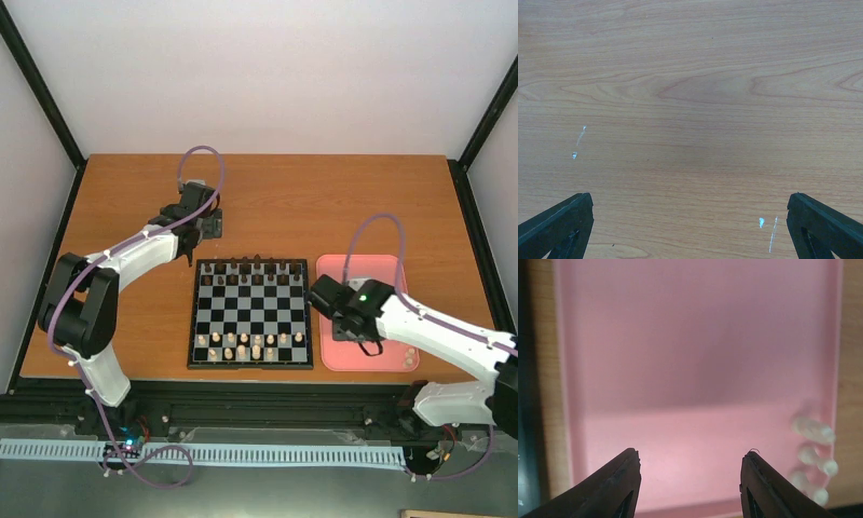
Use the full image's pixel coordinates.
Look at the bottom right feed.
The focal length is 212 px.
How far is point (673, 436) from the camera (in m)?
0.172
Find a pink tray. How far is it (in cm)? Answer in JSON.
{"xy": [679, 356], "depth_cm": 16.8}
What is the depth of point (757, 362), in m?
0.182
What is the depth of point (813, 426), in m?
0.173
